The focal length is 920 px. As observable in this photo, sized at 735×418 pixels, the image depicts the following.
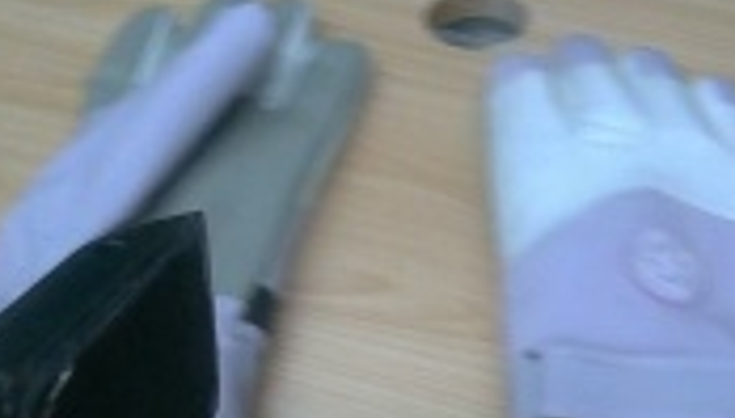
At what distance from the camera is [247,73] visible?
354 millimetres

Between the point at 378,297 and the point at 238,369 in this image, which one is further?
the point at 378,297

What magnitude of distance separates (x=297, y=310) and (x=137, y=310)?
0.256 meters

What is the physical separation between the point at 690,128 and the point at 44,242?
22.8cm

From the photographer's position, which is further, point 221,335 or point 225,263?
point 225,263

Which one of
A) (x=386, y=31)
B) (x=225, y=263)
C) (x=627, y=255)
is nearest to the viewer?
(x=627, y=255)

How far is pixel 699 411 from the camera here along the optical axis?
249mm

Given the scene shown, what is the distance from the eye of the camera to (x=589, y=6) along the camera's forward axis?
1.451 feet

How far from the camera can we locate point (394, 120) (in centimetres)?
39.8

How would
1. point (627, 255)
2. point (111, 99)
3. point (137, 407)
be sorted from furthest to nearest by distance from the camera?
point (111, 99)
point (627, 255)
point (137, 407)

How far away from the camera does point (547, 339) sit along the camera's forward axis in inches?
10.86

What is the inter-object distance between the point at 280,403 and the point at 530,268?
0.306 ft

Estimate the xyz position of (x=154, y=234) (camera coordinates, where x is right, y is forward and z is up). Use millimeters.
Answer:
(-20, 90, -2)

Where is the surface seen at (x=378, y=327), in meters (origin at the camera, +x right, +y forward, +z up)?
(0.005, 0.325, -0.042)

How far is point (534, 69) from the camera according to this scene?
36.6cm

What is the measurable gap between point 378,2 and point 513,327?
0.739 ft

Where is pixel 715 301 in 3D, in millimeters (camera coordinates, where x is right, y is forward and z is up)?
(111, 280, -30)

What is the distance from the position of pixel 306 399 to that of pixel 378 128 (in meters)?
0.133

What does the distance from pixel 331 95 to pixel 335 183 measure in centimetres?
3.7

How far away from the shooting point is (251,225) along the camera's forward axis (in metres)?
0.332

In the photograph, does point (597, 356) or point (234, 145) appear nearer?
point (597, 356)

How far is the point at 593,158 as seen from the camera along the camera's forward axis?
0.317 meters

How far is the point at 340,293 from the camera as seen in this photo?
336 millimetres
